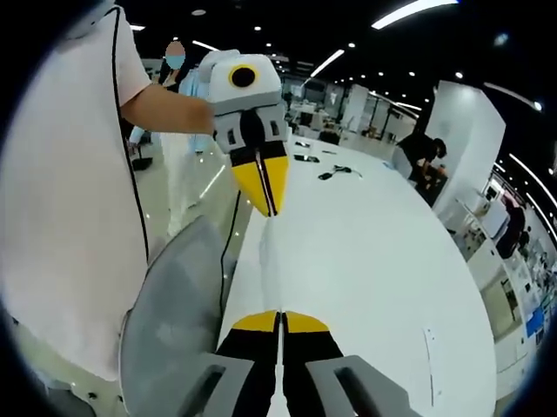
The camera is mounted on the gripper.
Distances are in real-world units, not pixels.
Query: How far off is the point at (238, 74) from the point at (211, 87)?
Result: 0.030 m
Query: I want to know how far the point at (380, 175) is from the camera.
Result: 1.227 m
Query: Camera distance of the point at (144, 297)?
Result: 0.224 m
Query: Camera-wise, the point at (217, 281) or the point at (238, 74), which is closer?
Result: the point at (238, 74)
